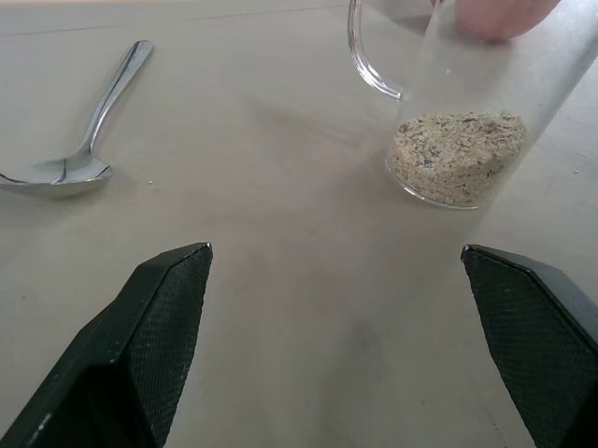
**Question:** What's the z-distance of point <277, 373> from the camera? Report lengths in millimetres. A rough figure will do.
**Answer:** 108 millimeters

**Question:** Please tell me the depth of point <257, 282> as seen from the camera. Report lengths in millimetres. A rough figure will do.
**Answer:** 128 millimeters

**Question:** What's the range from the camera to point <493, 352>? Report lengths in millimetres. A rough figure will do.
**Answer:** 87 millimeters

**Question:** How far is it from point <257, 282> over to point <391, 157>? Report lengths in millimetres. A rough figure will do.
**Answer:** 100 millimeters

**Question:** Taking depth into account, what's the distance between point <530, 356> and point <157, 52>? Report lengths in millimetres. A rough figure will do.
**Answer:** 242 millimeters

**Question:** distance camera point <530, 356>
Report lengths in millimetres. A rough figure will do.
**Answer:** 72 millimeters

